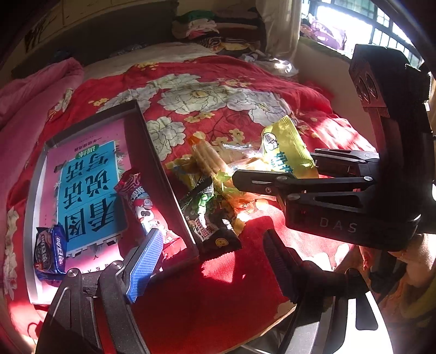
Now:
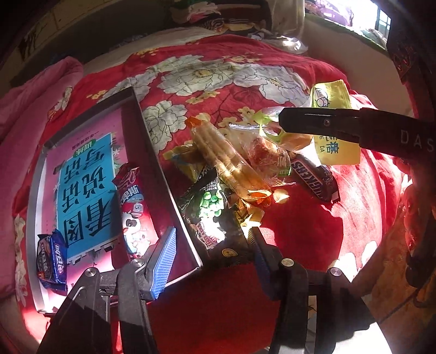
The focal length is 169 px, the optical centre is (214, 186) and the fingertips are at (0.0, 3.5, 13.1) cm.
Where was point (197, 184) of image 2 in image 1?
[195, 190]
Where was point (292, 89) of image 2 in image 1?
[277, 114]
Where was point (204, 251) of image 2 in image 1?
[199, 243]
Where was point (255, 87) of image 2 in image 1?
[245, 111]
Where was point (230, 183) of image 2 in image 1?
[221, 191]
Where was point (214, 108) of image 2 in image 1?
[209, 128]
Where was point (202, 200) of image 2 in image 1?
[200, 200]
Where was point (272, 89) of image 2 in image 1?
[260, 113]
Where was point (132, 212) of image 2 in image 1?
[144, 206]
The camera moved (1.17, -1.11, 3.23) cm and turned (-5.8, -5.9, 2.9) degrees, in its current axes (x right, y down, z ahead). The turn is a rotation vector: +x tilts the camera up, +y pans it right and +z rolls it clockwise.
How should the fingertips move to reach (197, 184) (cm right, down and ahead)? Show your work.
Same point in image 1: (195, 190)
Lens distortion: small
Without the rotation = (195, 190) rotated by (5.8, 5.9, -2.9) degrees = (212, 173)
Disparity in x = 212 - 197 = 15 px
Pixels from centre = 212 - 214 = -2 px
Depth = (focal length · move right - pixels from centre · move ahead) / disparity = (169 · 1.17 - (-2) · 3.23) / 15 = (197.73 - (-6.46)) / 15 = 204.19 / 15 = 13.6 cm
Right of the camera = (x - centre x) · depth / focal length = (197 - 214) · 13.6 / 169 = -1.4 cm
Down from the camera = (y - centre y) · depth / focal length = (184 - 186) · 13.6 / 169 = -0.2 cm
Offset = (right, down, depth) - fingertips = (-1.4, -0.2, 13.6) - (0.0, 3.5, 13.1) = (-1.4, -3.7, 0.5) cm
Is that point where the fingertips would close? no
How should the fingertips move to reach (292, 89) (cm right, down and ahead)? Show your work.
Same point in image 1: (277, 114)
Lens distortion: too large to triangulate
Estimated depth ≈ 22.8 cm
Right of the camera ≈ 13.2 cm
Down from the camera ≈ -16.5 cm
Offset = (right, down, depth) - fingertips = (13.2, -16.5, 22.8) - (0.0, 3.5, 13.1) = (13.2, -20.0, 9.7) cm
Is that point where the fingertips would close? no
